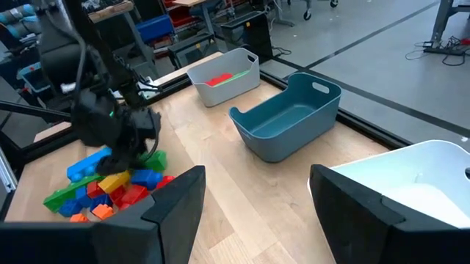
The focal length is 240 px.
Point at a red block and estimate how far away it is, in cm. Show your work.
Pixel: (137, 191)
Edge pixels: (121, 202), (145, 187)
Span in the image = √((145 − 121)² + (202 − 187)²) = 28 px
Actual span ≈ 5.0 cm
Distance from the camera = focal length × actual span / span in the image = 240 × 5.0 / 28 = 42.9 cm
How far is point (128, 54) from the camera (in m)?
3.294
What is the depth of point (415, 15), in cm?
290.7
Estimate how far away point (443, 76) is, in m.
1.919
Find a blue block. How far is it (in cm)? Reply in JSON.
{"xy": [145, 178], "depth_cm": 44.3}
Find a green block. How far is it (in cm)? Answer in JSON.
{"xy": [62, 194], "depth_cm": 47.6}
